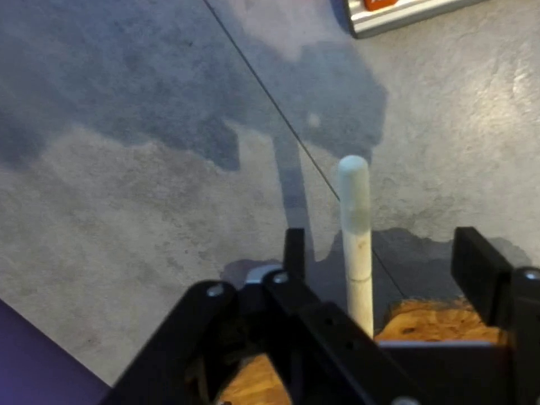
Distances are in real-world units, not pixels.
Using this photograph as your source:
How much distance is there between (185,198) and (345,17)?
0.13 metres

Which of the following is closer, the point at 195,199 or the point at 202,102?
the point at 202,102

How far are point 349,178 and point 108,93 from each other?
136 mm

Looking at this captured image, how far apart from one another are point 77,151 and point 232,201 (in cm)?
8.6

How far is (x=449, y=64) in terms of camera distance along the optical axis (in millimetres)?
191

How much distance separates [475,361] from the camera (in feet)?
0.29

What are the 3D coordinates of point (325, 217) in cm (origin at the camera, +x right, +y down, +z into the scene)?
(3.2, 0.9, 23.4)

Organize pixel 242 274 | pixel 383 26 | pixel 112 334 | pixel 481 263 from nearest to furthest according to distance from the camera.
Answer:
pixel 481 263, pixel 383 26, pixel 242 274, pixel 112 334

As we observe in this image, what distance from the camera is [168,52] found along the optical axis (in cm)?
20.2

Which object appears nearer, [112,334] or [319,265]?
[319,265]

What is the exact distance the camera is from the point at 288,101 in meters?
0.21

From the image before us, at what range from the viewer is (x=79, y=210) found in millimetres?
247

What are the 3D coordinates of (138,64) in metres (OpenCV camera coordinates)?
(-0.063, -0.067, 0.206)

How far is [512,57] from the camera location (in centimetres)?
18.7

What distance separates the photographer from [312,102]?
206 mm

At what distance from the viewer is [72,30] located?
20.3 cm

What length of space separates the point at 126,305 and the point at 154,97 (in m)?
0.14

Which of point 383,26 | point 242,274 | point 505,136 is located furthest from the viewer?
point 242,274

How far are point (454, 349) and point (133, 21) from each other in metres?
0.19

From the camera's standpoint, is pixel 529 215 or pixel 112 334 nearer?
pixel 529 215

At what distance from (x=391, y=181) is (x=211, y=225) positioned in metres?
0.11

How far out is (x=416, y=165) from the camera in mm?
215

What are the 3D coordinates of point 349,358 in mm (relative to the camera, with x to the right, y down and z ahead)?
(16, 31, 82)
